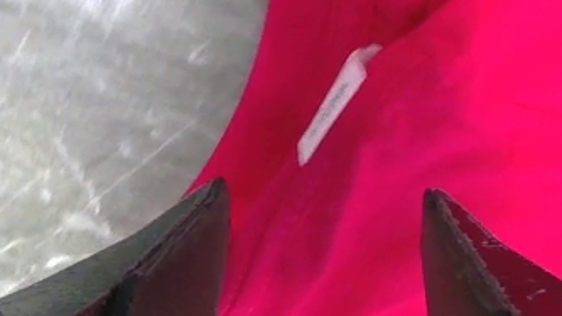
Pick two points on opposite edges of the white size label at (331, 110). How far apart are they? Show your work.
True size: about 3.7 cm
Opposite edges: (300, 164), (369, 46)
Apparent size = sqrt((369 - 300)^2 + (164 - 46)^2) = 137 px
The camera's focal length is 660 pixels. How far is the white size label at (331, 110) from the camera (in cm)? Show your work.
Distance from the camera = focal length * true size / apparent size = 660 * 3.7 / 137 = 17.8 cm
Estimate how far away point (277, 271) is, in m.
0.190
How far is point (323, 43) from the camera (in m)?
0.173
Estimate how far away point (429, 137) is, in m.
0.183
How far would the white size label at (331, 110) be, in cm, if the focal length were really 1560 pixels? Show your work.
Distance from the camera = focal length * true size / apparent size = 1560 * 3.7 / 137 = 42.1 cm
